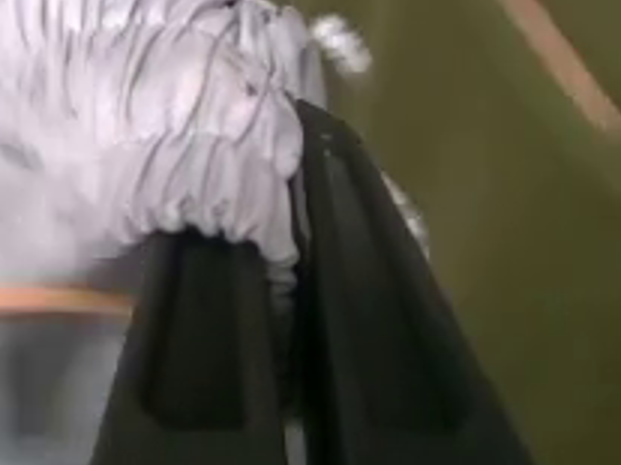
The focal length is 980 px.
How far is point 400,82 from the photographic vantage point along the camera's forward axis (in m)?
0.350

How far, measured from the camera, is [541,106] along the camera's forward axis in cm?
28.4

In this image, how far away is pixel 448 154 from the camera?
0.332m

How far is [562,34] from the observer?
0.273m

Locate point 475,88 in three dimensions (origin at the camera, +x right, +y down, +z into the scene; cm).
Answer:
(5.1, -4.6, 30.9)

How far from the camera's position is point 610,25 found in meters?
0.258

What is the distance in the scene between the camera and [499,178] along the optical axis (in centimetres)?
31.0

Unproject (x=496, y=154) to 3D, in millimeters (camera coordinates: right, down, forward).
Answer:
(56, -25, 308)

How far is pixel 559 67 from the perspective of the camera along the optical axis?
27.6cm

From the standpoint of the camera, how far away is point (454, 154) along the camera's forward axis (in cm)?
32.9

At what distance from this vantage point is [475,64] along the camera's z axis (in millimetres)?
305
